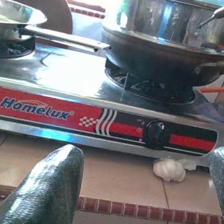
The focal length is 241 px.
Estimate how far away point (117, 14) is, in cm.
44.4
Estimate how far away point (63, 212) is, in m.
0.076
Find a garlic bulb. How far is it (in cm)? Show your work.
Location: (169, 169)
Edges: (152, 170), (185, 170)
Size in pixels = 185 − 152 = 33 px
Actual size ≈ 5.4 cm
Depth = focal length × actual size ÷ size in pixels = 241 × 5.4 ÷ 33 = 39.4 cm
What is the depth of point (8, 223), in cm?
5.6
